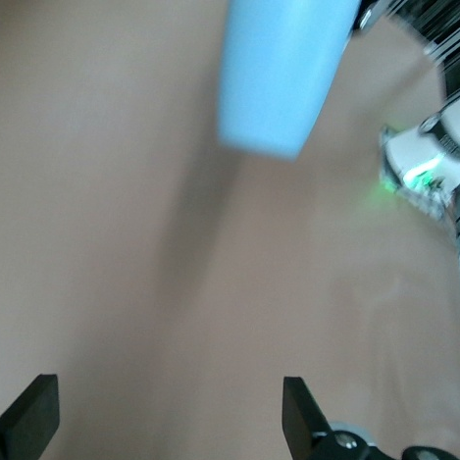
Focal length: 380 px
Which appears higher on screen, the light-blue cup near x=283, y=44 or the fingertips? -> In the 2D image, the light-blue cup near x=283, y=44 appears higher than the fingertips.
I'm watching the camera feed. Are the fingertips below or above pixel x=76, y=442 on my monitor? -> In the image, the fingertips are above pixel x=76, y=442.
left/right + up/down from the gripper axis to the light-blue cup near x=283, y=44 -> It's 7.6cm right and 19.9cm up.
